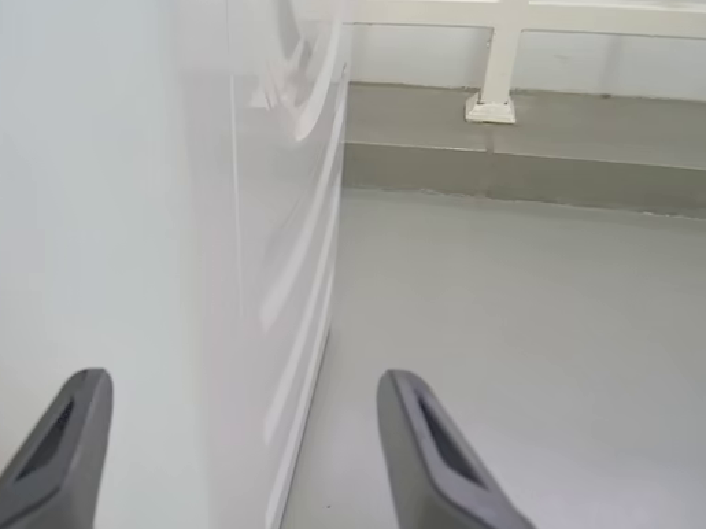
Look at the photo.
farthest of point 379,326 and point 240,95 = Point 379,326
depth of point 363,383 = 27.0 inches
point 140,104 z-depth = 7.1 inches
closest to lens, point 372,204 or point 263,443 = Point 263,443
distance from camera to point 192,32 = 7.1 inches
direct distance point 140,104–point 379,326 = 23.6 inches
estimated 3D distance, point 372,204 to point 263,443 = 24.7 inches
